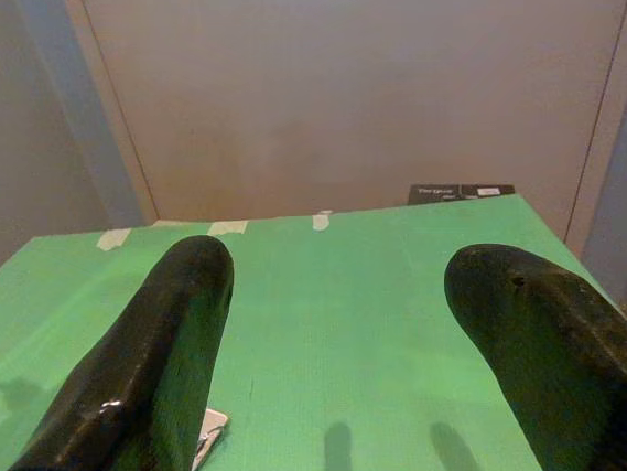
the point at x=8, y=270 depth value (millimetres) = 510
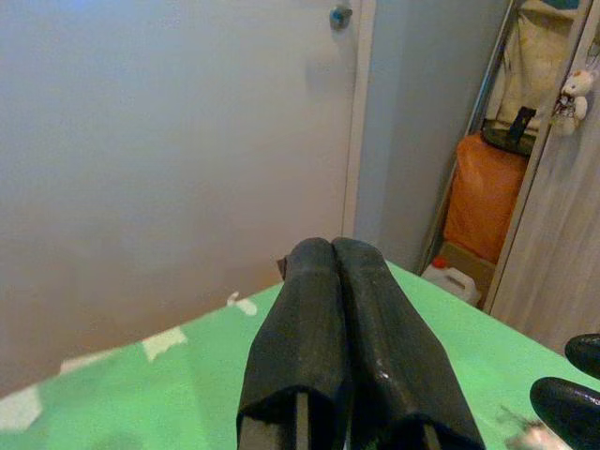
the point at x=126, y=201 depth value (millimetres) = 711
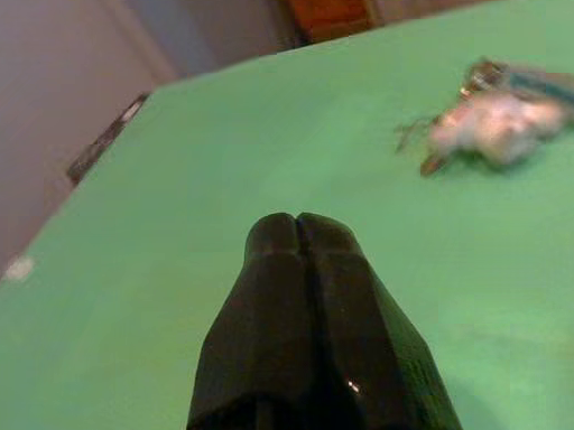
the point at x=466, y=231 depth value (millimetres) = 194
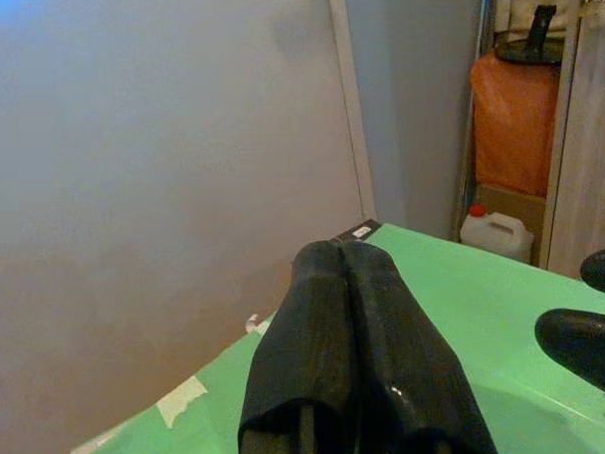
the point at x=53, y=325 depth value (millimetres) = 682
